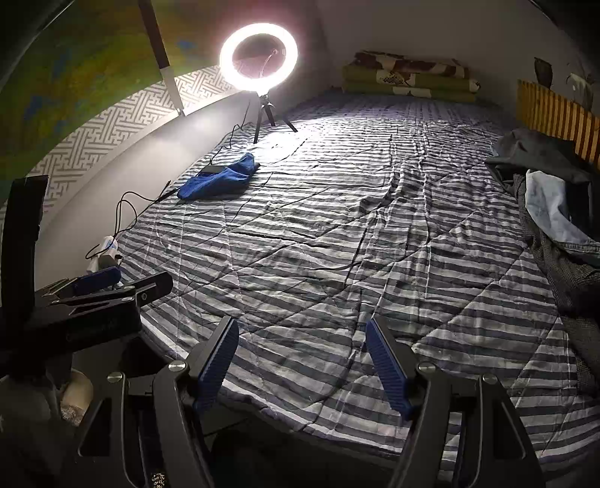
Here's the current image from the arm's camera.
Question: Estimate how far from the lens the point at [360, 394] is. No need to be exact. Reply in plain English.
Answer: Roughly 19 centimetres.

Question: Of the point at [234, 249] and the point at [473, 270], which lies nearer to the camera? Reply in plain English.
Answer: The point at [473, 270] sits closer.

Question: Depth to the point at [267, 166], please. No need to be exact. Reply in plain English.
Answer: It's 58 centimetres away.

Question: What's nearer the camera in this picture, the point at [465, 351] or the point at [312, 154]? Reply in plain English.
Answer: It's the point at [465, 351].

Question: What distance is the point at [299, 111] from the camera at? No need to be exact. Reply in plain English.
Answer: That's 104 centimetres.

